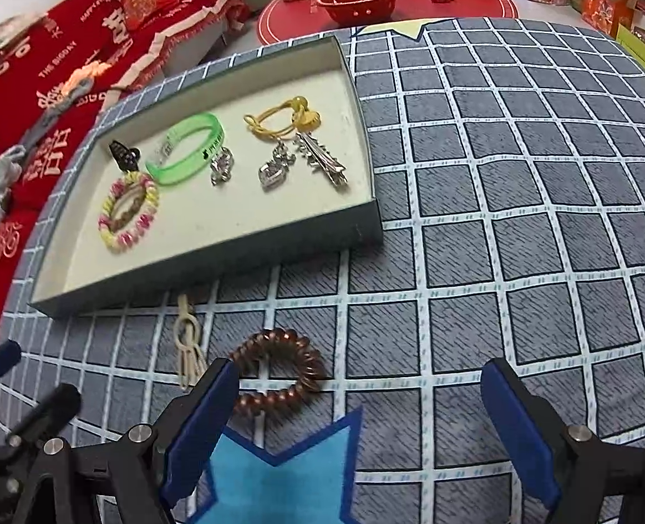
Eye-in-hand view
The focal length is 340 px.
Can you tell me which is farther away, point (417, 223) or point (472, 299)?
point (417, 223)
Estimate the camera's range to point (600, 268).
137mm
Report the depth value at point (507, 179).
177mm
